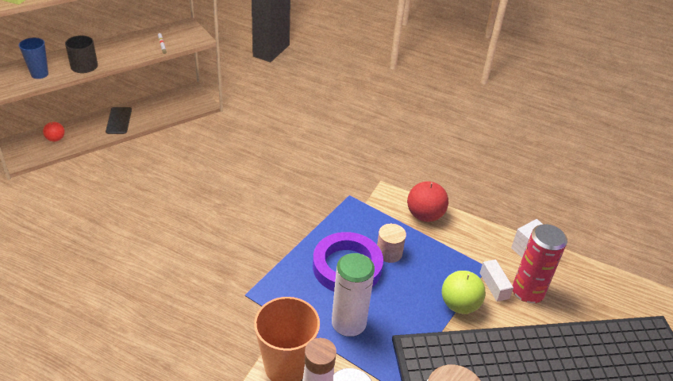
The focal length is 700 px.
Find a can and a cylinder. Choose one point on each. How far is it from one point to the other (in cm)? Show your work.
Can: pixel (539, 263), depth ≈ 104.5 cm
Cylinder: pixel (391, 242), depth ≈ 112.3 cm
Gap across the image ≈ 21.7 cm
Depth gap = 112.3 - 104.5 = 7.8 cm
Distance = √(gap across the image² + depth gap²) = √(21.7² + 7.8²) = 23.1 cm
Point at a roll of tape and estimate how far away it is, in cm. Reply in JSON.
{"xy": [344, 244], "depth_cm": 115.8}
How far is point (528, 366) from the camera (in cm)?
100.2
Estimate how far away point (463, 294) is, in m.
1.045
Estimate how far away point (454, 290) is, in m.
1.051
